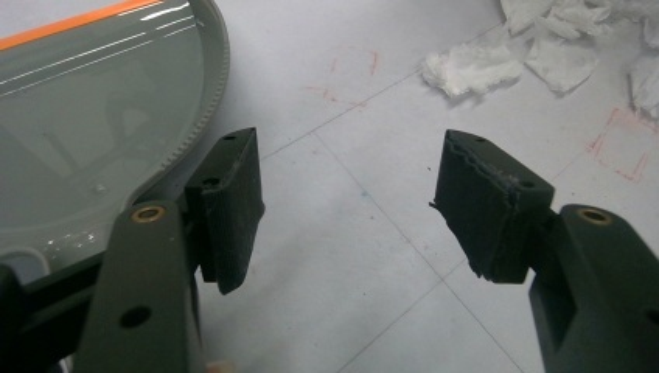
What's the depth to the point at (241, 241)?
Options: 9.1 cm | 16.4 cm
9.1 cm

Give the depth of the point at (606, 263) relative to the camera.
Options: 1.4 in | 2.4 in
2.4 in

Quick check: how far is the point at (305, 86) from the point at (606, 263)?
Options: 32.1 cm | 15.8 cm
15.8 cm

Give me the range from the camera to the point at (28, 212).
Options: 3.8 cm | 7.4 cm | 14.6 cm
14.6 cm

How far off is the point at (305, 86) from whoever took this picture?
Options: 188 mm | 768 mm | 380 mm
188 mm

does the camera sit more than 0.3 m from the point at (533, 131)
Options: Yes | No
No

